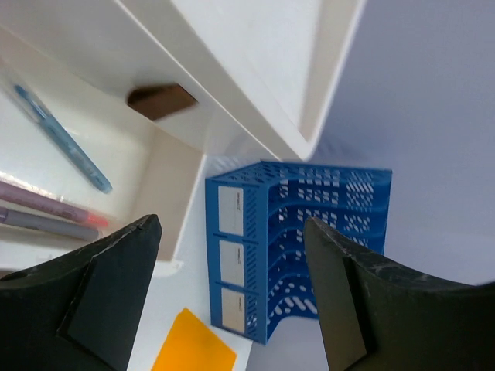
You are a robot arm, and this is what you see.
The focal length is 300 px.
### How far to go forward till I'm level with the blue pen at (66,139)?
About 9 centimeters along the axis.

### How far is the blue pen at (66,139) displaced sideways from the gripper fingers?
Should be 13 centimeters to the left.

